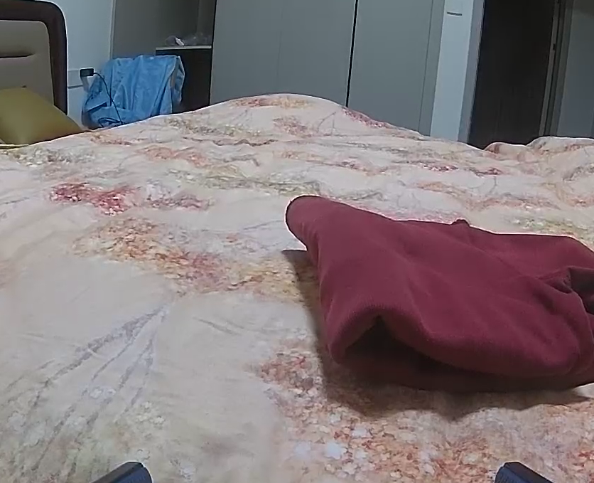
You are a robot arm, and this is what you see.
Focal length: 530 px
Based on this photo, what's the distance between the surface at x=244, y=2 and the surface at x=28, y=323?
The distance of the surface at x=244, y=2 from the surface at x=28, y=323 is about 3.01 m.
Distance of the surface at x=244, y=2 from the lens?
The z-distance from the camera to the surface at x=244, y=2 is 2.95 m.
How far back from the lens is the surface at x=28, y=323?
The distance between the lens and the surface at x=28, y=323 is 0.32 m.
